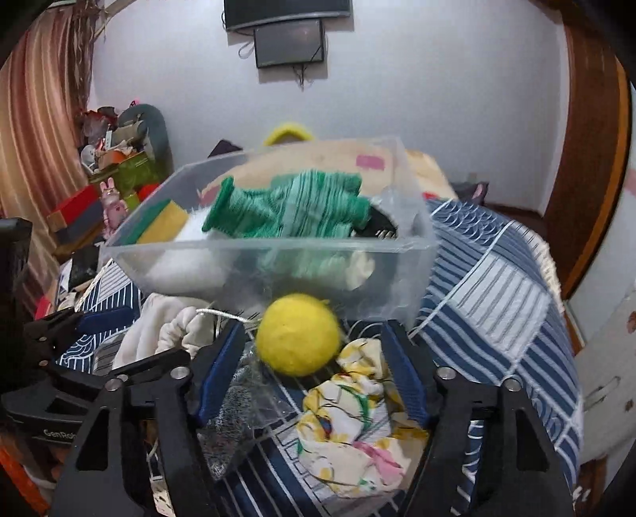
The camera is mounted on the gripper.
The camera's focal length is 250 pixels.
As far as I can tell, point <256, 286> is 152 millimetres from the camera.
Comparing how far point <150, 280> and point <390, 311> are from the camera, the farther is point <150, 280>.
As the crow flies, point <150, 280> to point <367, 127> is 1503 millimetres.
